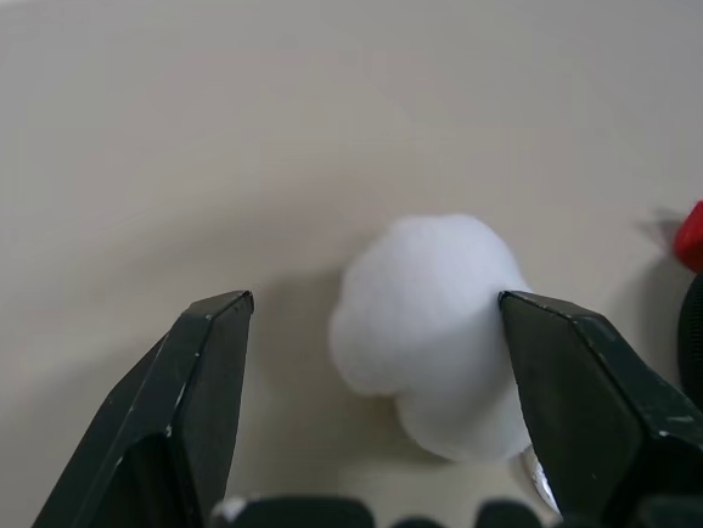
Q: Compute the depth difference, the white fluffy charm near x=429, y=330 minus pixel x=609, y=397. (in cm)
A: In this image, the white fluffy charm near x=429, y=330 is behind pixel x=609, y=397 by roughly 3.1 cm.
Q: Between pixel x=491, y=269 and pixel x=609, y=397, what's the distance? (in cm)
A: distance from pixel x=491, y=269 to pixel x=609, y=397 is roughly 4.3 cm
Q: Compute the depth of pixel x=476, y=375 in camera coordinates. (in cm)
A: The depth of pixel x=476, y=375 is 9.6 cm.
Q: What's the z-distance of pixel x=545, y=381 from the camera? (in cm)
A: In camera coordinates, pixel x=545, y=381 has a depth of 8.1 cm.
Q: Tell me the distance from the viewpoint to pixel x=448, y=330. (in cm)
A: The camera's distance to pixel x=448, y=330 comes out to 9.6 cm.
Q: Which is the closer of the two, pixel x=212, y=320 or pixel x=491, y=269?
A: Looking at pixel x=212, y=320 and pixel x=491, y=269, what sits nearer the lens is pixel x=212, y=320.
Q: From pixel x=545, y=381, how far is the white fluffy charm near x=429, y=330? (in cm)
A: Taking depth into account, pixel x=545, y=381 and the white fluffy charm near x=429, y=330 are 2.3 cm apart.
